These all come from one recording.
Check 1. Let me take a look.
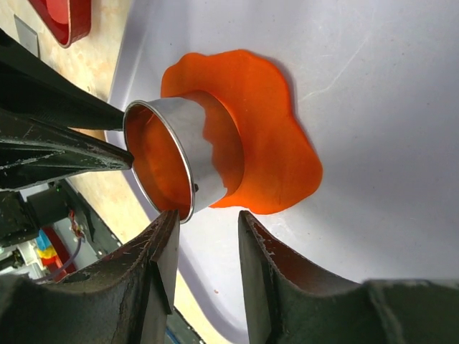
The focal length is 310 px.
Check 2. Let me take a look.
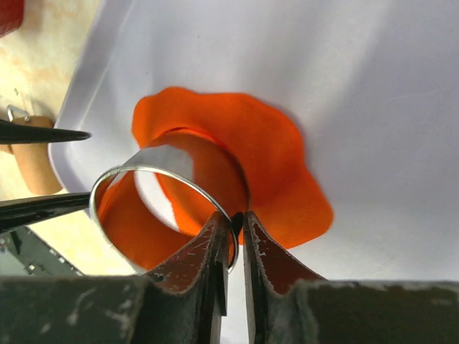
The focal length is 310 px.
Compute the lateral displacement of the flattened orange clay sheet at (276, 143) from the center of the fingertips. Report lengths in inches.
0.7 inches right.
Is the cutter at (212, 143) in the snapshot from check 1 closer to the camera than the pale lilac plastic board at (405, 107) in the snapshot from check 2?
No.
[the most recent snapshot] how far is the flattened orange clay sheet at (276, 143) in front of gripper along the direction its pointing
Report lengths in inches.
0.7 inches.
